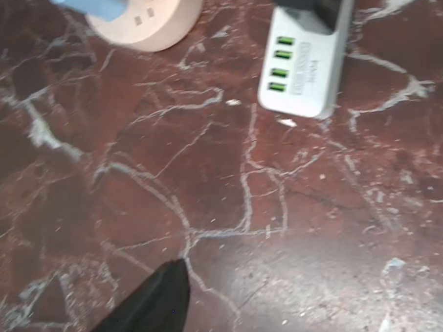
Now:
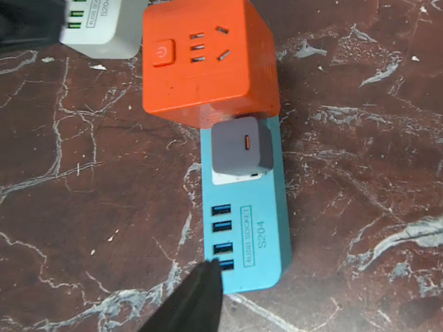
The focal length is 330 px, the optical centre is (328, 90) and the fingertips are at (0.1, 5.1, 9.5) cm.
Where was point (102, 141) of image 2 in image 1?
[292, 207]
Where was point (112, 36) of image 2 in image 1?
[321, 108]
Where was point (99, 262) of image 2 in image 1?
out of view
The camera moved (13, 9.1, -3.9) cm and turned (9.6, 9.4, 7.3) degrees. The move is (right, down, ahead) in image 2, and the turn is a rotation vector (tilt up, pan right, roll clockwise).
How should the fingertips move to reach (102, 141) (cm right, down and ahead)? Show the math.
Match in image 1: (292, 207)
Lens distortion: small
Without the rotation = (292, 207) rotated by (-9.6, -9.4, -7.3) degrees = (251, 286)
Shift in x = 251 − 102 = 149 px
Pixels from centre = 251 − 328 = -77 px
Depth = (focal length × move right − pixels from centre × move ahead) ÷ shift = (330 × 13 − (-77) × (-3.9)) ÷ 149 = (4290 − 300.3) ÷ 149 = 3989.7 ÷ 149 = 26.8 cm
Right of the camera ≈ -18.3 cm
Down from the camera ≈ 3.9 cm
From the fingertips = (right, down, depth) − fingertips = (-18.3, 3.9, 26.8) − (0.1, 5.1, 9.5) = (-18.4, -1.2, 17.3) cm
Between the fingers? no
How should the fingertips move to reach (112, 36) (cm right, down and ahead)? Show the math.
Match in image 1: (321, 108)
Lens distortion: small
Without the rotation = (321, 108) rotated by (-9.6, -9.4, -7.3) degrees = (271, 170)
Shift in x = 271 − 112 = 159 px
Pixels from centre = 271 − 328 = -57 px
Depth = (focal length × move right − pixels from centre × move ahead) ÷ shift = (330 × 13 − (-57) × (-3.9)) ÷ 159 = (4290 − 222.3) ÷ 159 = 4067.7 ÷ 159 = 25.6 cm
Right of the camera ≈ -16.8 cm
Down from the camera ≈ -3.9 cm
From the fingertips = (right, down, depth) − fingertips = (-16.8, -3.9, 25.6) − (0.1, 5.1, 9.5) = (-16.9, -9.0, 16.1) cm
Between the fingers? no
